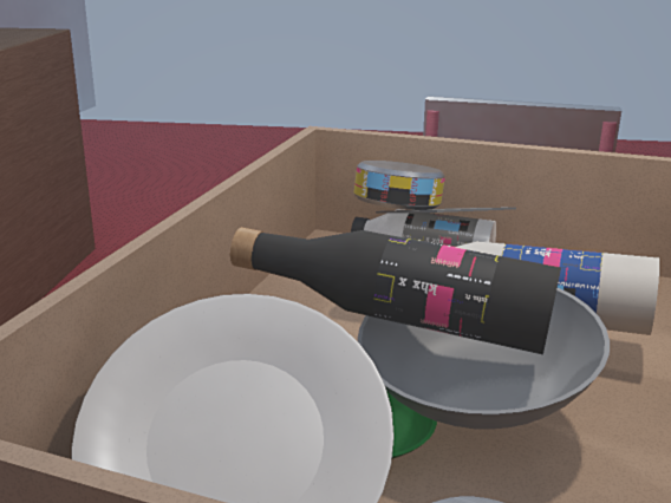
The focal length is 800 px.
Of the can at <398, 184> and the bottle at <415, 282>, the camera is closer to the bottle.
The z-distance from the camera to the plate at <246, 411> is 19.5 inches.
The Euclidean distance from the plate at <246, 411> to the bottle at <415, 282> measures 5.6 inches.
The z-distance from the camera to the surface at <199, 391> is 19.9 inches.
